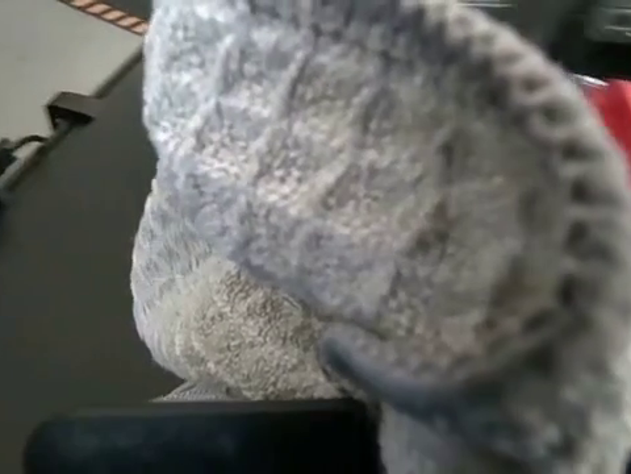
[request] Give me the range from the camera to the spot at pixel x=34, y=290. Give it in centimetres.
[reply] 32.6 centimetres
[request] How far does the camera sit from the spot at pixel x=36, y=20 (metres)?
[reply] 1.789 metres
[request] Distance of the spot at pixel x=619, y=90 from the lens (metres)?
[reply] 0.187 metres
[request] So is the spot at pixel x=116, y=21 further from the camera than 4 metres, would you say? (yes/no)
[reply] No
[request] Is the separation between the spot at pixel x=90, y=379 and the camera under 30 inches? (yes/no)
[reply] Yes
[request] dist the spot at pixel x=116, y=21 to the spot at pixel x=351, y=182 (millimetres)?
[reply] 2221 millimetres
